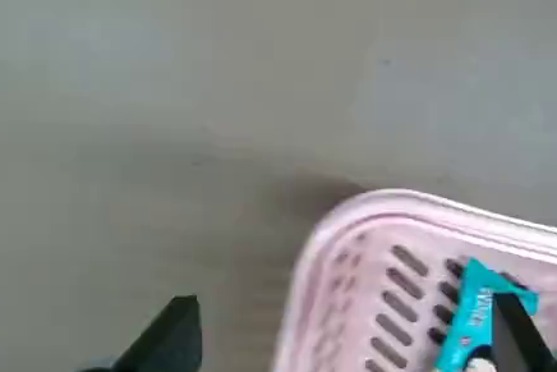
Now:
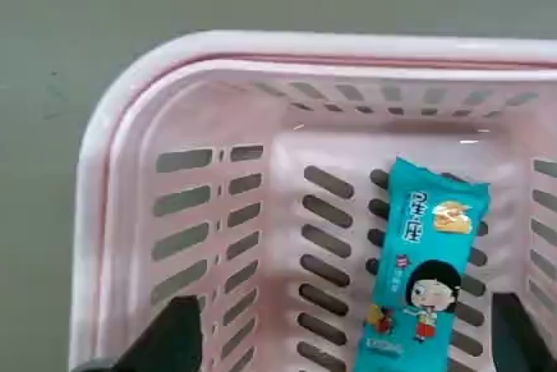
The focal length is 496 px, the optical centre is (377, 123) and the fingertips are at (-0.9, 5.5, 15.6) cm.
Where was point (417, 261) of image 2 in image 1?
[476, 343]
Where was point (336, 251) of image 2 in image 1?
[406, 316]
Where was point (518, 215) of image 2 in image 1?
[556, 317]
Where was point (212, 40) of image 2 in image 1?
[401, 206]
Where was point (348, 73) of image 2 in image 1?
[478, 242]
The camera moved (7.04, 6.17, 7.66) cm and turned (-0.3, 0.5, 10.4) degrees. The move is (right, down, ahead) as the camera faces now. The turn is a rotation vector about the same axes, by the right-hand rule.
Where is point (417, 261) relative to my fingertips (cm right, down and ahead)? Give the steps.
Match in image 1: (476, 343)
Lens distortion: small
Corrected for the turn = (476, 343) rotated by (0.3, -0.5, -10.4) degrees = (509, 318)
Disparity in x = 509 - 417 = 92 px
Pixels from centre = 509 - 377 = 132 px
Depth = (focal length × move right - pixels from centre × move ahead) / disparity = (496 × 7.04 - 132 × 7.66) / 92 = (3491.84 - 1011.12) / 92 = 2480.72 / 92 = 27.0 cm
Right of the camera = (x - centre x) × depth / focal length = (417 - 377) × 27.0 / 496 = 2.2 cm
Down from the camera = (y - centre y) × depth / focal length = (261 - 123) × 27.0 / 496 = 7.5 cm
Offset = (right, down, depth) - fingertips = (2.2, 7.5, 27.0) - (-0.9, 5.5, 15.6) = (3.1, 2.0, 11.4) cm
Between the fingers? no
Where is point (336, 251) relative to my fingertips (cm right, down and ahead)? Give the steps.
Match in image 1: (406, 316)
Lens distortion: small
Corrected for the turn = (406, 316) rotated by (0.3, -0.5, -10.4) degrees = (436, 305)
Disparity in x = 436 - 336 = 100 px
Pixels from centre = 436 - 377 = 59 px
Depth = (focal length × move right - pixels from centre × move ahead) / disparity = (496 × 7.04 - 59 × 7.66) / 100 = (3491.84 - 451.94) / 100 = 3039.9 / 100 = 30.4 cm
Right of the camera = (x - centre x) × depth / focal length = (336 - 377) × 30.4 / 496 = -2.5 cm
Down from the camera = (y - centre y) × depth / focal length = (251 - 123) × 30.4 / 496 = 7.8 cm
Offset = (right, down, depth) - fingertips = (-2.5, 7.8, 30.4) - (-0.9, 5.5, 15.6) = (-1.6, 2.3, 14.8) cm
Between the fingers? no
